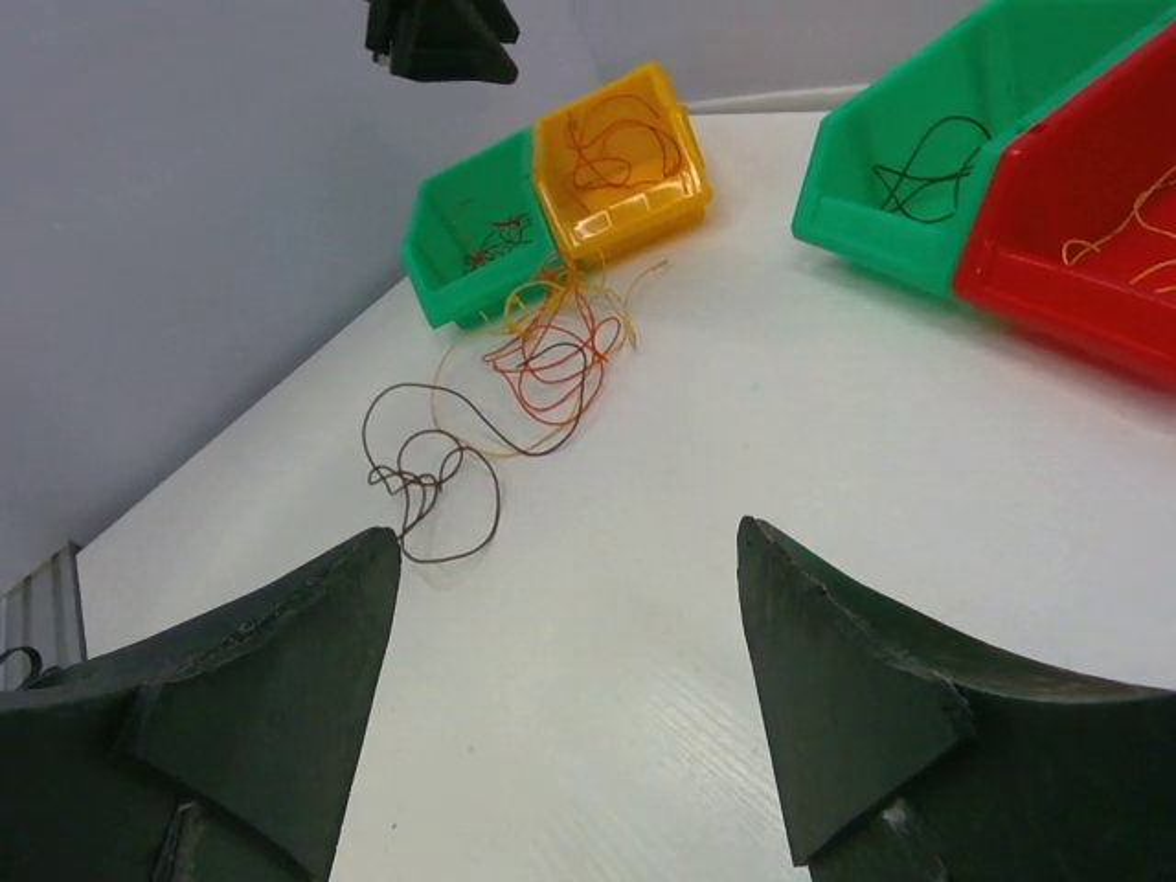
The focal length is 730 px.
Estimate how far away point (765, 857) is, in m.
0.24
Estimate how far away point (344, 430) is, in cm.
58.8
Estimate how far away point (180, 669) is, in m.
0.08
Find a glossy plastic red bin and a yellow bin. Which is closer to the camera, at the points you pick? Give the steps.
Glossy plastic red bin: at (1068, 182), depth ≈ 33.2 cm
Yellow bin: at (607, 160), depth ≈ 66.9 cm
Comparison: 33.2 < 66.9
Answer: glossy plastic red bin
